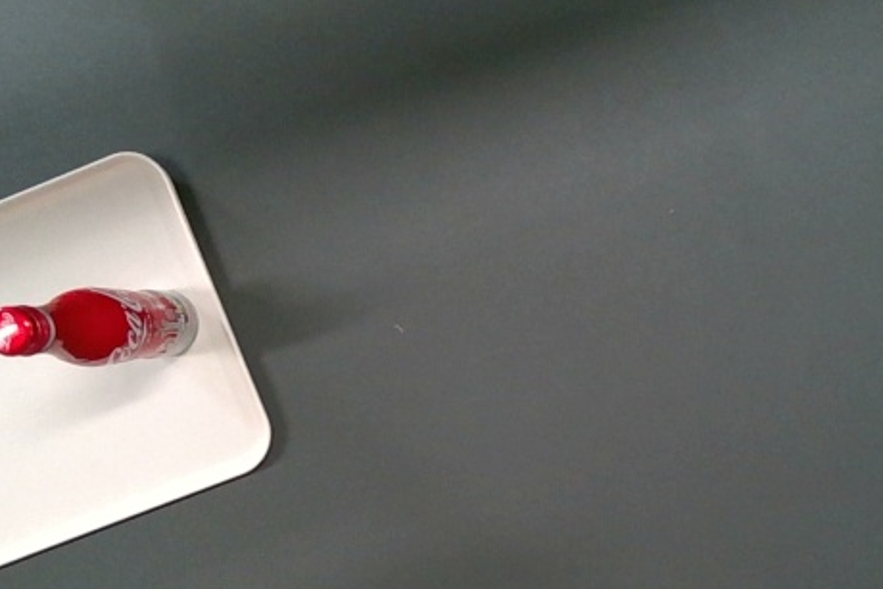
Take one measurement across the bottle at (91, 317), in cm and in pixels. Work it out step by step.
Real size ≈ 4.7 cm
Edge pixels: (91, 288), (91, 365)
Size in pixels = 365 - 288 = 77 px
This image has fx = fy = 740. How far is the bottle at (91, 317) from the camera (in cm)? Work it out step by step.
Distance from the camera = focal length * real size / size in pixels = 740 * 4.7 / 77 = 45.2 cm
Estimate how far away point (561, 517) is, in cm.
58.4
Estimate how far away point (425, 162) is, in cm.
56.5
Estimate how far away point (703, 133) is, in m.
0.563
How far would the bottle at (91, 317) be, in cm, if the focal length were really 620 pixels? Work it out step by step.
Distance from the camera = focal length * real size / size in pixels = 620 * 4.7 / 77 = 37.8 cm
